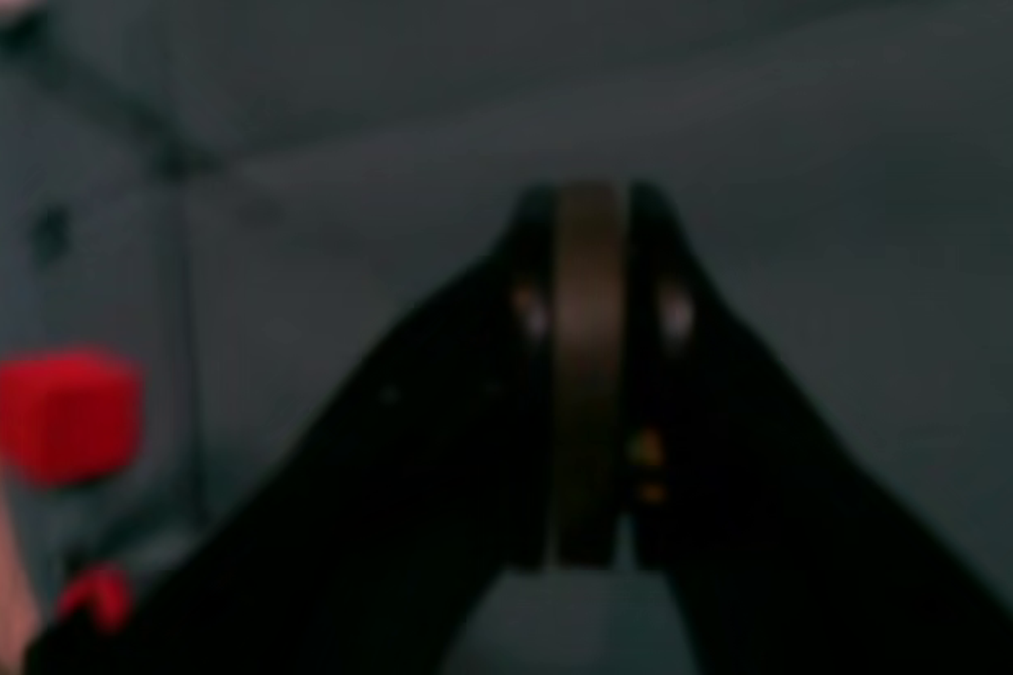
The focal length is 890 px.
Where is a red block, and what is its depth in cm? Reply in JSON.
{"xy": [66, 397], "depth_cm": 26.2}
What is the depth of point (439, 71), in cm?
19.7
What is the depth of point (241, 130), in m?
0.23
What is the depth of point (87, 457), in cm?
26.9
